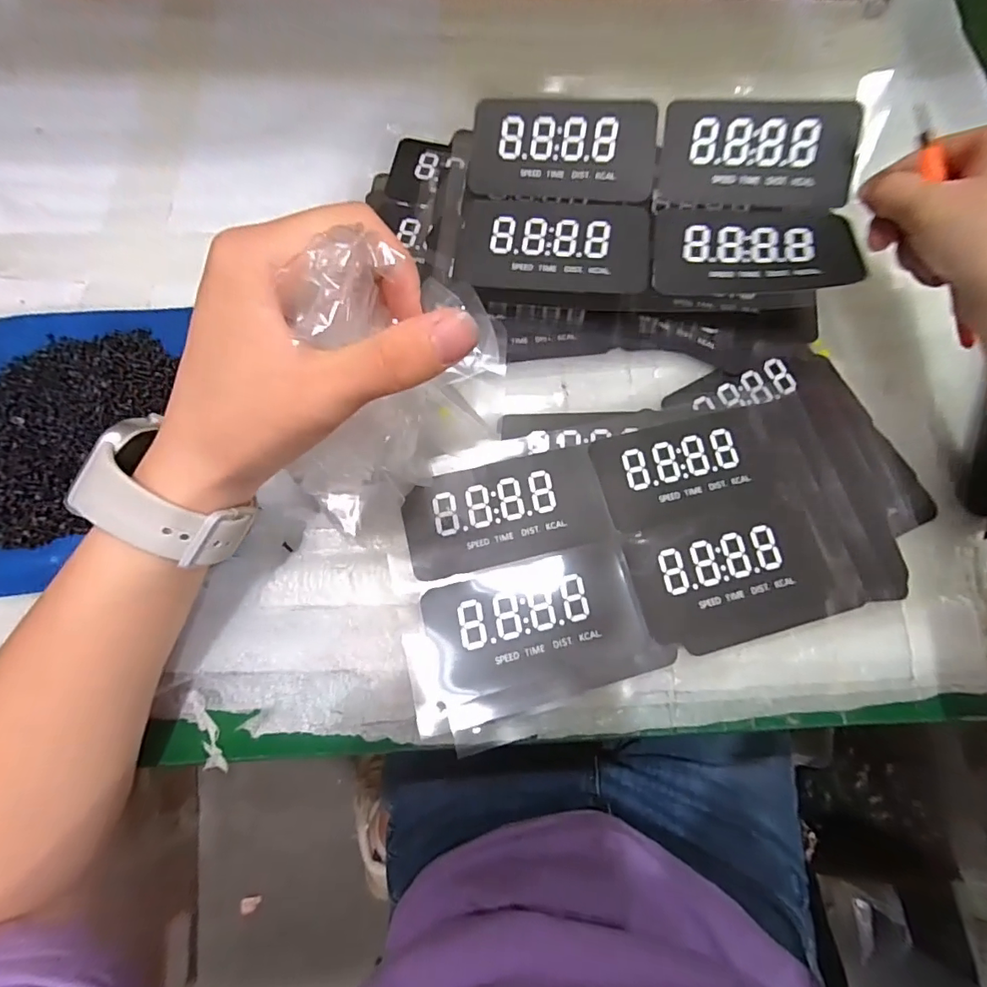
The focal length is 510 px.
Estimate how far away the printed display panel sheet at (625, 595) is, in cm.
28.8
